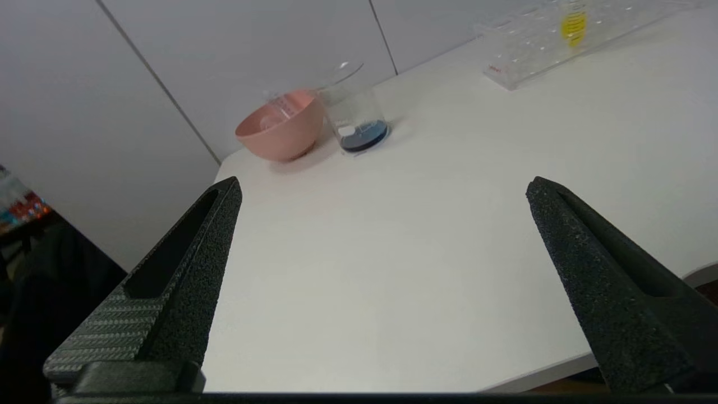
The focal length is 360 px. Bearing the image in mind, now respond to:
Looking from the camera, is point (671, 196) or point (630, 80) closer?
point (671, 196)

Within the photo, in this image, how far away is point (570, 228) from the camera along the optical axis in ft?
0.311

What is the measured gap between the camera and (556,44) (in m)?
0.451

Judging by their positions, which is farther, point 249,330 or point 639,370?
point 249,330

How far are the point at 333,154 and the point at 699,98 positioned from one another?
15.86 inches

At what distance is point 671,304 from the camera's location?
0.069m

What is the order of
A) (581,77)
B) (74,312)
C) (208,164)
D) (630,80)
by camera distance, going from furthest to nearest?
1. (74,312)
2. (208,164)
3. (581,77)
4. (630,80)

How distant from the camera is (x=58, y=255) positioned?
104.4cm

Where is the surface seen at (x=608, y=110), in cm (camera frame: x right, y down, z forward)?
(25.2, -8.8, 35.6)

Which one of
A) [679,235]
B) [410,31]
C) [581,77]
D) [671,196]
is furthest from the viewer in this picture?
[410,31]

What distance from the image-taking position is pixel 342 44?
0.655 m

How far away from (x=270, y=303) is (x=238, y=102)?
1.532 feet

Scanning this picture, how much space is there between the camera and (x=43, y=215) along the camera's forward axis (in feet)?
3.976

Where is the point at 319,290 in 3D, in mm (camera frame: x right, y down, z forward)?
(-33, 85, 336)

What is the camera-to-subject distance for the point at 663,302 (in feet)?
0.227

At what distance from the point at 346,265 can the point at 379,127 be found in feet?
0.744

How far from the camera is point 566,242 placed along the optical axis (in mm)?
97

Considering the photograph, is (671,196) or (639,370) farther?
(671,196)

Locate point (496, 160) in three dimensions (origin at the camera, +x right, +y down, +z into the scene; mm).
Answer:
(144, -39, 371)

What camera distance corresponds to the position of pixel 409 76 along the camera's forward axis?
632mm

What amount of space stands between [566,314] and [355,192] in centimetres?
26.1

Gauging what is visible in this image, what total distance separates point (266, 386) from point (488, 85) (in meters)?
0.449

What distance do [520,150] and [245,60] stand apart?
1.655 feet
